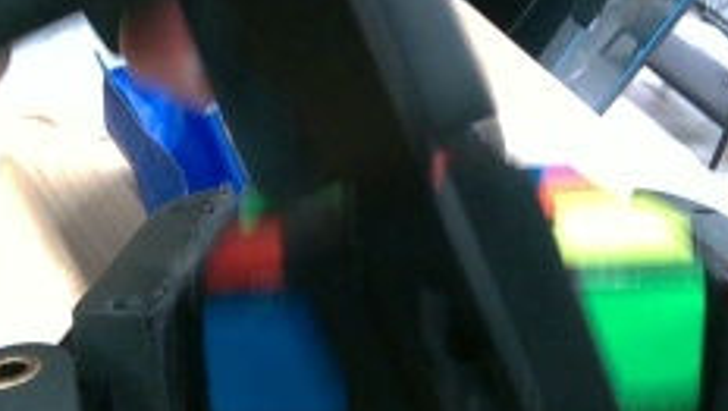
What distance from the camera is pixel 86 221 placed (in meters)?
0.218

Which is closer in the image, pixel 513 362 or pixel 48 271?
pixel 513 362

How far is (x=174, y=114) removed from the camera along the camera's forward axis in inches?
8.03

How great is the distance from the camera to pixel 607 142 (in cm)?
52.2

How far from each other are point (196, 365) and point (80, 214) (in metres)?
0.158

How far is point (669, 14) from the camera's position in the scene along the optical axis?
6.084ft

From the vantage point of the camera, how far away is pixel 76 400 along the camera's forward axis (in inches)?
2.51

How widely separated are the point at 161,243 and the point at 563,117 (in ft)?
1.569

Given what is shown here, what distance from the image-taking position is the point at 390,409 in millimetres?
63

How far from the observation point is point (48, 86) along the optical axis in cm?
26.0

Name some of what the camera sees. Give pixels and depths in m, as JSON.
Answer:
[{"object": "cube", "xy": [268, 374], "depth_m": 0.072}]

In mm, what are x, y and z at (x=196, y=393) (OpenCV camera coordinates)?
(-19, 22, 79)

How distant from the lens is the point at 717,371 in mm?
76

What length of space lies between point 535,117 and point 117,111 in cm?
35.1

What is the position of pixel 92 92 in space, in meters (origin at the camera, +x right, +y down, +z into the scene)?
(-0.107, -0.045, 0.269)

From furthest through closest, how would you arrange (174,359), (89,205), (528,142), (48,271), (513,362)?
(528,142) → (89,205) → (48,271) → (174,359) → (513,362)

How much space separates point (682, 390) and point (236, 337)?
1.88 inches

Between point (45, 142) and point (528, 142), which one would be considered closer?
point (45, 142)
